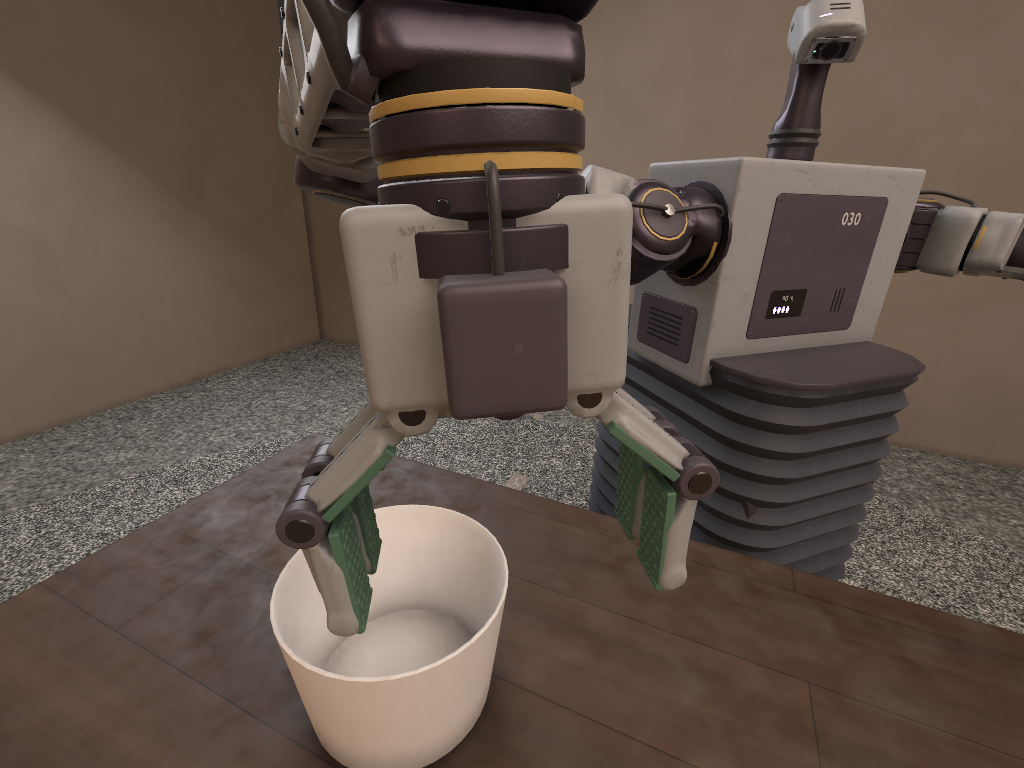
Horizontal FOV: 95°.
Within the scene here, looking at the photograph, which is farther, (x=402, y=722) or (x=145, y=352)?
(x=145, y=352)

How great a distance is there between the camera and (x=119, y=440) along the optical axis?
235.3cm

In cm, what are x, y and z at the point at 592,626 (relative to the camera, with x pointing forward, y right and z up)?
(49.1, 8.4, -25.3)

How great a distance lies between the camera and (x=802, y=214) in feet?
2.006

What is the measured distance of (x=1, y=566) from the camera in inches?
61.66

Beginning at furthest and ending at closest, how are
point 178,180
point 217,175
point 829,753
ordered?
point 217,175 > point 178,180 > point 829,753

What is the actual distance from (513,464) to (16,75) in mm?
2837

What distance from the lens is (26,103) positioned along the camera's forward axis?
215.0 centimetres

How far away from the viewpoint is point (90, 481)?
202.5 centimetres

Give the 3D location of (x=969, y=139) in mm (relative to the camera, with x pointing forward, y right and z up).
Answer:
(2042, 1981, 1058)

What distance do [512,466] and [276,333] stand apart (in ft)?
7.833

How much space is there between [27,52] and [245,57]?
3.848 feet

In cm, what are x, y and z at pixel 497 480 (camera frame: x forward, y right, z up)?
(212.3, -6.5, -43.4)

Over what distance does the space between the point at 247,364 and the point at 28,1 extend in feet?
6.737

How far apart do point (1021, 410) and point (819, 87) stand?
2682mm

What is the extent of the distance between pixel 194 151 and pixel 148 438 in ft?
5.697

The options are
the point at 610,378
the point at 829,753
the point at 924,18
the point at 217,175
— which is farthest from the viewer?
the point at 217,175

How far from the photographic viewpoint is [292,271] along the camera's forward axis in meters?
3.632

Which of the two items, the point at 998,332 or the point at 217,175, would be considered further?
the point at 217,175

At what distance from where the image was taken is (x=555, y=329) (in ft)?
0.383

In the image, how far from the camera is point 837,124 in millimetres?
2204

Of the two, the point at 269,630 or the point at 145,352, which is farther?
the point at 145,352

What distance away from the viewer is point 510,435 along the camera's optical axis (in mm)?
2523
